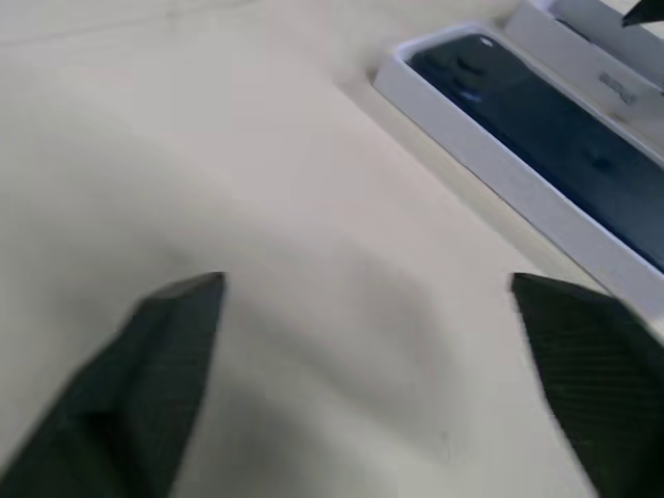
**Question:** Measure pixel [461, 54] to pixel [391, 143], straight line.
(A) 45 mm
(B) 74 mm
**Answer:** B

**Question:** Can you tell if pixel [391, 143] is closer to the camera than pixel [178, 465]?
(A) No
(B) Yes
**Answer:** A

**Question:** I'd like to know the distance between pixel [439, 112] and pixel [641, 165].
(A) 111 mm
(B) 325 mm
(C) 556 mm
(D) 190 mm
**Answer:** A

**Question:** Let me know the depth of pixel [439, 112].
(A) 202 mm
(B) 103 mm
**Answer:** A

**Question:** What's the camera depth reading for pixel [638, 285]?
(A) 78 mm
(B) 170 mm
(C) 372 mm
**Answer:** B

**Question:** Can you tell how far pixel [641, 165] is from the camera?
(A) 210 mm
(B) 461 mm
**Answer:** A

